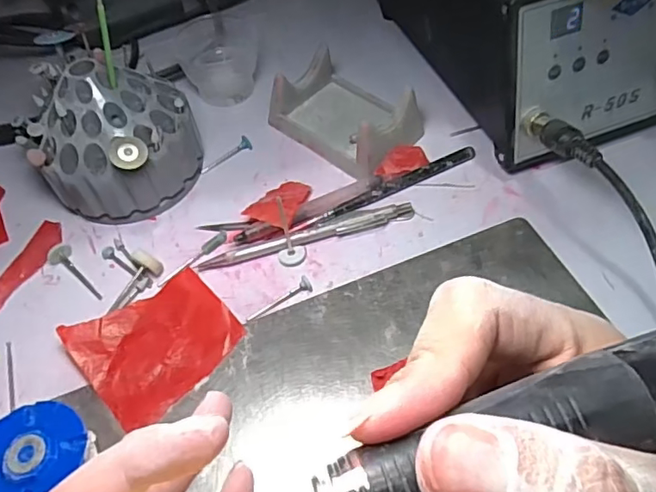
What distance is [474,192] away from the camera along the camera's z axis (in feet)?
1.195

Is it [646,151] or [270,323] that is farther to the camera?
[646,151]

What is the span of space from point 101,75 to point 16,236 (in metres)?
0.127

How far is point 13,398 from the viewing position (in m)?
0.302

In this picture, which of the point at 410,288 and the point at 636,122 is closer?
the point at 410,288

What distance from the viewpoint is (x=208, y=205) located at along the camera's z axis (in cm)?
37.5

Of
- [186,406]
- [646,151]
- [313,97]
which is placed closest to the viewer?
[186,406]

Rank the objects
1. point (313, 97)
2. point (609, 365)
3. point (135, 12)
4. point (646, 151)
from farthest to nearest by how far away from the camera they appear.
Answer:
point (135, 12), point (313, 97), point (646, 151), point (609, 365)

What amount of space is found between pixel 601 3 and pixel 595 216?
125 millimetres

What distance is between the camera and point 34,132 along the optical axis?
0.341 m

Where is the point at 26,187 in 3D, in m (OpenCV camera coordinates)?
(-0.220, -0.043, 0.399)

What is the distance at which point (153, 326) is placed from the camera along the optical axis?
318 mm

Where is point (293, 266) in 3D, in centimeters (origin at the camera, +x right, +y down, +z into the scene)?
(-2.2, 1.3, 34.1)

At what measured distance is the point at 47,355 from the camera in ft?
1.034

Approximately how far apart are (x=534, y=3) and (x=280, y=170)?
0.190m

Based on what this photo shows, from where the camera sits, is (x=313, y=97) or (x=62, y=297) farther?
(x=313, y=97)

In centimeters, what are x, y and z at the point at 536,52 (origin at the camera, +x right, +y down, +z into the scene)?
(12.1, -11.3, 31.8)

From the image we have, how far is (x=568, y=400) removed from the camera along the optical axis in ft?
0.388

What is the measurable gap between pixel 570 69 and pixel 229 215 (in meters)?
0.233

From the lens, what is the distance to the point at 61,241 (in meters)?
0.364

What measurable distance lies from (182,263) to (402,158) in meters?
0.162

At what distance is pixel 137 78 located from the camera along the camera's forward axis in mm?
350

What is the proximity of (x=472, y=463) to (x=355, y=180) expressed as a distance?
286 mm
